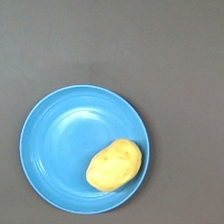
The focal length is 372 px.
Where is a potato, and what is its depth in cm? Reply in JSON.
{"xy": [114, 165], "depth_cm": 54.1}
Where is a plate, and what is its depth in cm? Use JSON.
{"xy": [60, 138], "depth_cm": 58.3}
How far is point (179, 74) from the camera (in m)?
0.572
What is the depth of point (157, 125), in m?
0.584
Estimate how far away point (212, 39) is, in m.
0.565
